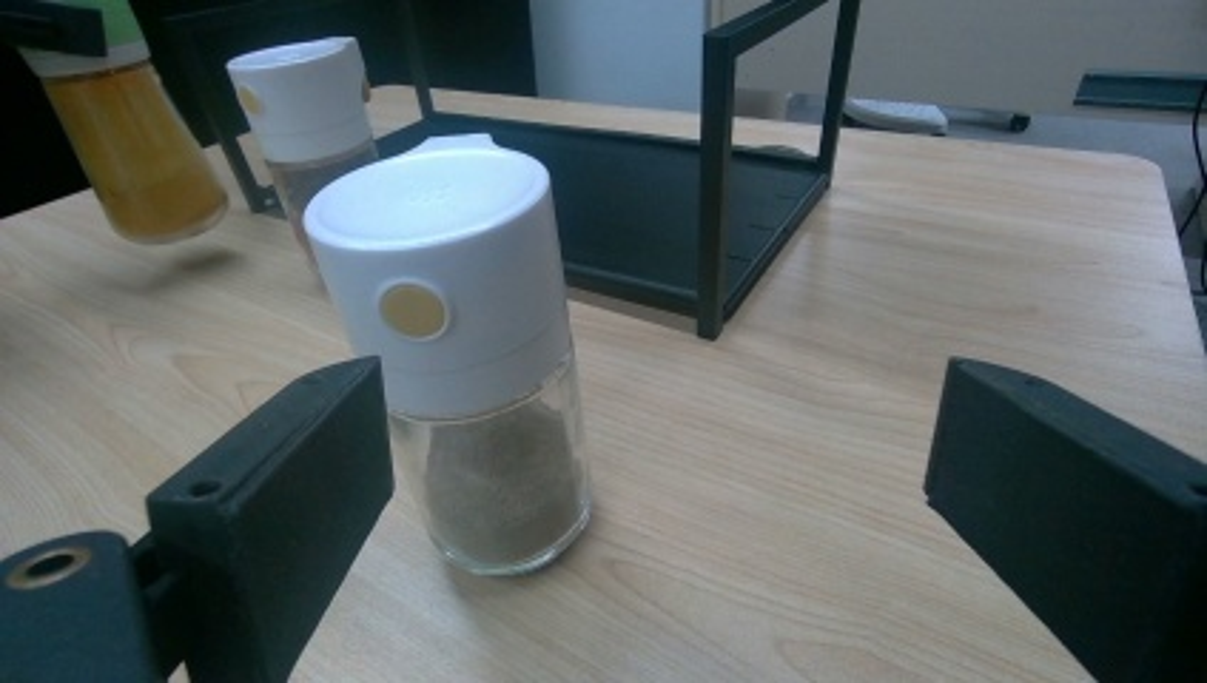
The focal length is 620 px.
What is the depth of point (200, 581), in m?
0.060
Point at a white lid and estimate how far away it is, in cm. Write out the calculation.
Position in the image: (300, 81)
Edges: (246, 113), (366, 89)
Size in the image = sqrt((366 - 246)^2 + (113 - 89)^2) = 122 px
Physical size: about 6.0 cm
Depth = focal length * physical size / size in the image = 620 * 6.0 / 122 = 30.5 cm
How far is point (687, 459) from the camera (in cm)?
24.2
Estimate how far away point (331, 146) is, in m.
0.327
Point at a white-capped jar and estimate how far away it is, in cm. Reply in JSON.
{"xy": [434, 223], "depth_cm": 12.7}
